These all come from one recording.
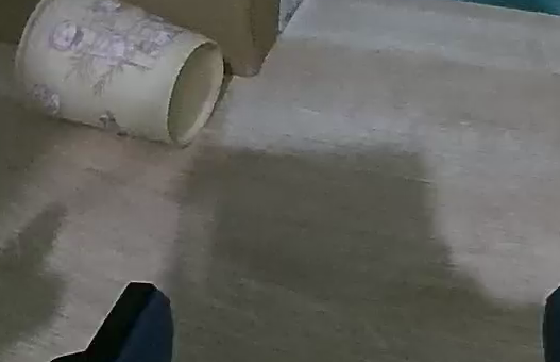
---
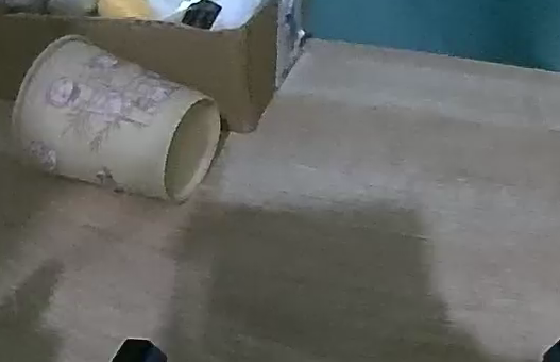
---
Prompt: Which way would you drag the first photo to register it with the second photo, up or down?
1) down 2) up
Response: 1

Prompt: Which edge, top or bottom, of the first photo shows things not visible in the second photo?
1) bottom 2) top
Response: 1

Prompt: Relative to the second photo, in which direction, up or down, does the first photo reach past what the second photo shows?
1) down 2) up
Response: 1

